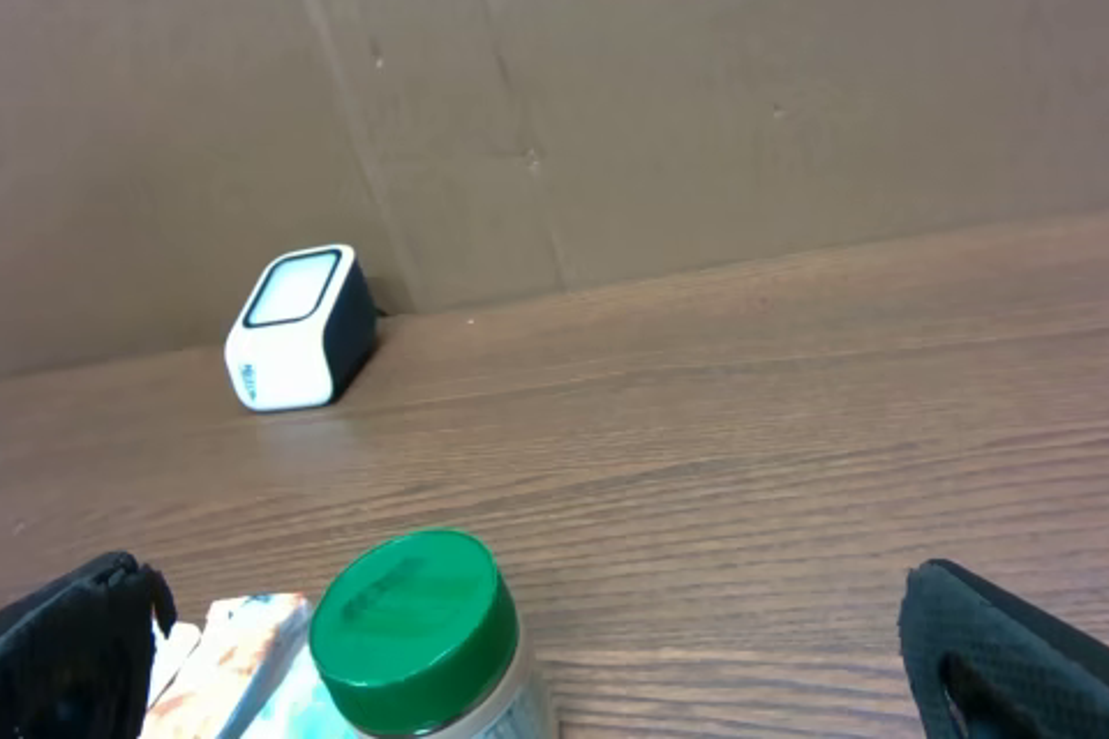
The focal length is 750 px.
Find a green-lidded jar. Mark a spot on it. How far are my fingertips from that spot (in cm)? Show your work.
Where the fingertips would meet: at (543, 595), depth: about 9.5 cm
Green-lidded jar: at (421, 650), depth: about 22.7 cm
Forward = object depth - fingertip depth = 22.7 - 9.5 = 13.2 cm
Right of the fingertips: about -3.7 cm
Down from the fingertips: about 6.6 cm
Distance = sqrt(forward^2 + right^2 + down^2) = sqrt(13.2^2 + (-3.7)^2 + 6.6^2) = 15.2 cm
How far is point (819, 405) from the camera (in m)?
0.423
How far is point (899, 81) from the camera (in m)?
0.532
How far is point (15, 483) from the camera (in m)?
0.602
